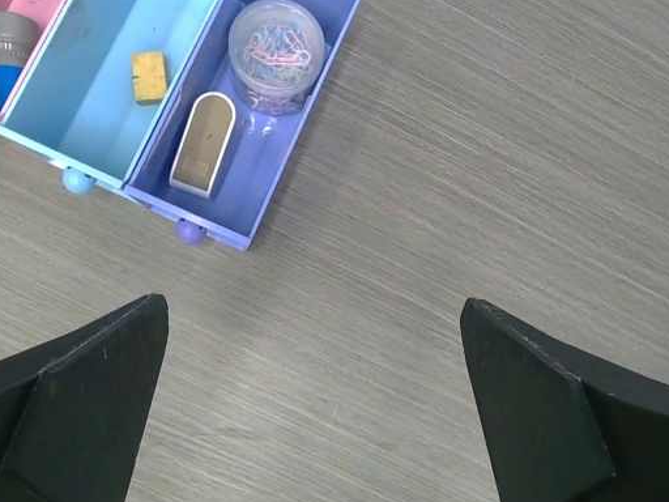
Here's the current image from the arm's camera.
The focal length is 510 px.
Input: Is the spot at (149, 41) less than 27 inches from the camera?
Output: Yes
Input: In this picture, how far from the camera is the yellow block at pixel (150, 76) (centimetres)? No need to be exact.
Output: Roughly 34 centimetres
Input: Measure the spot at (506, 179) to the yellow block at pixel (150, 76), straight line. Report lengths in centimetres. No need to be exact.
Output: Roughly 27 centimetres
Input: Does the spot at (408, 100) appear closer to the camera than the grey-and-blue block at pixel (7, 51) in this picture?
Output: No
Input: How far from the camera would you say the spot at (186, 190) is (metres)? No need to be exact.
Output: Roughly 0.33 metres
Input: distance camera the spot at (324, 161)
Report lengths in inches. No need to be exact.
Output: Roughly 15 inches
